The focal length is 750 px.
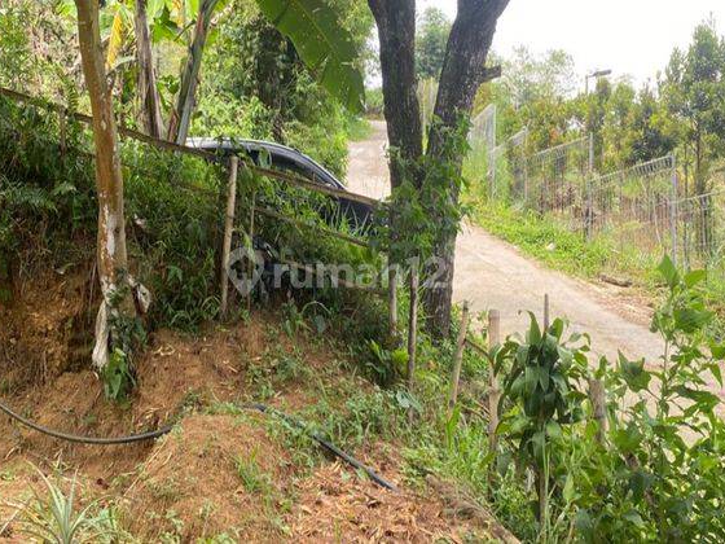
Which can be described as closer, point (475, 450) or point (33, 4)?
point (475, 450)

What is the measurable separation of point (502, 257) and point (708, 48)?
511 centimetres

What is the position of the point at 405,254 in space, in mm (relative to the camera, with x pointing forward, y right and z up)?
(4881, 282, 114)

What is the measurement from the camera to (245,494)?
3447 millimetres

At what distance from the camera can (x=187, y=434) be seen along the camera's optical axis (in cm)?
371

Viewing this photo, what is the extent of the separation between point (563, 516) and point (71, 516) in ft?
6.88

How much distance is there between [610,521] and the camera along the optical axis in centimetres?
326

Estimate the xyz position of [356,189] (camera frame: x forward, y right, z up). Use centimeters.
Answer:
(1603, -13, 176)

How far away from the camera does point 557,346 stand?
3.29 m

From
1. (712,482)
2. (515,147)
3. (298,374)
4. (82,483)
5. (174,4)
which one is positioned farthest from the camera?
(515,147)

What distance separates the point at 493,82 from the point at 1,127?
79.5ft

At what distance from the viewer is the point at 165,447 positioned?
145 inches

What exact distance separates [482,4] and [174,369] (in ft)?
12.6

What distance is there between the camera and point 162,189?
485 centimetres

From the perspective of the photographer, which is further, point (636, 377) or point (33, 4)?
point (33, 4)

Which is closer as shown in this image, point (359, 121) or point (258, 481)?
point (258, 481)

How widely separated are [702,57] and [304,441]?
482 inches

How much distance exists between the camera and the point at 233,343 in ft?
15.0

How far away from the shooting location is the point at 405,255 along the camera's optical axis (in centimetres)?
489

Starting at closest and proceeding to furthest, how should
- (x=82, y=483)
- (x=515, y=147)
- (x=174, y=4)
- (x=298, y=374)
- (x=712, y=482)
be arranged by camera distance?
(x=712, y=482) → (x=82, y=483) → (x=298, y=374) → (x=174, y=4) → (x=515, y=147)

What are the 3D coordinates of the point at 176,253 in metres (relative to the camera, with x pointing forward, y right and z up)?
(4.76, -1.19, 0.12)

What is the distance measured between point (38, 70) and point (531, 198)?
12303 mm

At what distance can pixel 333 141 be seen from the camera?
12587mm
